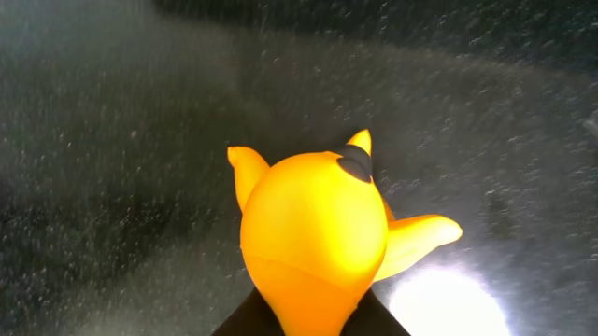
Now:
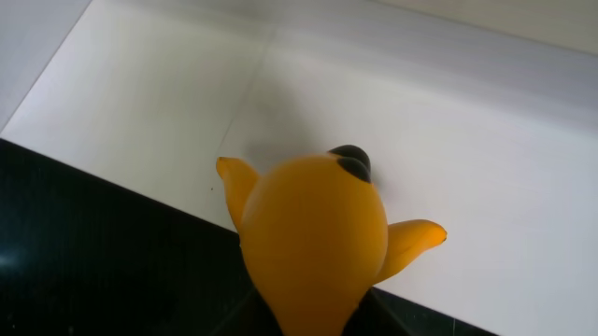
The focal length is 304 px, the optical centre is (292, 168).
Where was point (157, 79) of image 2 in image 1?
out of view
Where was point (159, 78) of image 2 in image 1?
out of view
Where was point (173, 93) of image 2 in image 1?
out of view
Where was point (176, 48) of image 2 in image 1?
out of view
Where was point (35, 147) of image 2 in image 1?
out of view
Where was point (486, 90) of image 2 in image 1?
out of view
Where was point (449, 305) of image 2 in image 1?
out of view
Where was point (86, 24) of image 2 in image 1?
out of view
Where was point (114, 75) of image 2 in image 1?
out of view
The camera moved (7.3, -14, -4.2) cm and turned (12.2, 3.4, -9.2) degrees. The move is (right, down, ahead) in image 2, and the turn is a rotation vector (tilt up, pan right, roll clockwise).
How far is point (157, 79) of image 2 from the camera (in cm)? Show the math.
In image 1: out of view, so can't triangulate
Depth ≈ 22.5 cm
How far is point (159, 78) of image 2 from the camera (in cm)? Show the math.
In image 1: out of view, so can't triangulate
Depth ≈ 22.5 cm
